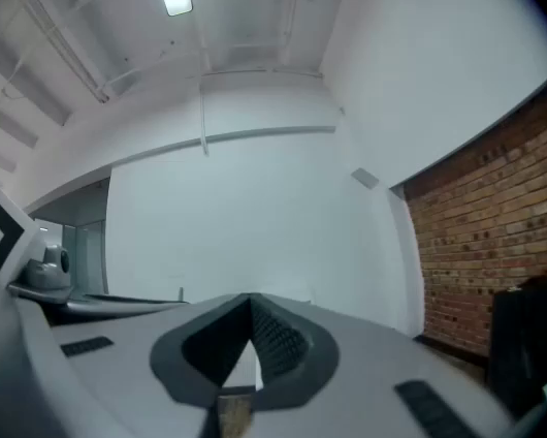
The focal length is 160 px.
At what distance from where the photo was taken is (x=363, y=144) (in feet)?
3.84

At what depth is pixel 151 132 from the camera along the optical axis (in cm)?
104.3

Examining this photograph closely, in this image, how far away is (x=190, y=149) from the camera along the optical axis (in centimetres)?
111.1

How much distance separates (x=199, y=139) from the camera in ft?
3.62

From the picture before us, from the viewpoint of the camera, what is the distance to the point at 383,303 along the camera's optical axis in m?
1.08

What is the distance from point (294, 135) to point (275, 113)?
276 mm

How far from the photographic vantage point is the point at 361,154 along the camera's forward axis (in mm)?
1149

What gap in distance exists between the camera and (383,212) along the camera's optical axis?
3.777ft

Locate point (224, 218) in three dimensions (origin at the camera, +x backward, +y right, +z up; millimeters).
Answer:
(-1049, -340, 2)

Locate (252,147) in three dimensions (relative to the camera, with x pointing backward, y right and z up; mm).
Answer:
(-1183, -162, 583)

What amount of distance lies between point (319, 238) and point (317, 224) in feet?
0.32

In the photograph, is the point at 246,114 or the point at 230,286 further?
the point at 246,114

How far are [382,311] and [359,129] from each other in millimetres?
1526

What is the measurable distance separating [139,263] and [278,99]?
1851 mm

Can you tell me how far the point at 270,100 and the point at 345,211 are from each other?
119.1cm

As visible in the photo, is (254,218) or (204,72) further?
(204,72)

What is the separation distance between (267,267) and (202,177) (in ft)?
2.67

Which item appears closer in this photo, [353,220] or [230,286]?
[230,286]

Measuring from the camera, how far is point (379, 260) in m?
1.14

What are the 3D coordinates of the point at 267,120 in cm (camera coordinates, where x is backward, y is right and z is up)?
(-120.5, -3.1, 84.7)

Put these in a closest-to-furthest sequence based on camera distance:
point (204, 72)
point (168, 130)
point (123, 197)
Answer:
1. point (123, 197)
2. point (168, 130)
3. point (204, 72)

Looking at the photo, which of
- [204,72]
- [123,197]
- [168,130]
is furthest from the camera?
[204,72]

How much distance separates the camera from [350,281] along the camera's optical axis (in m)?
1.08
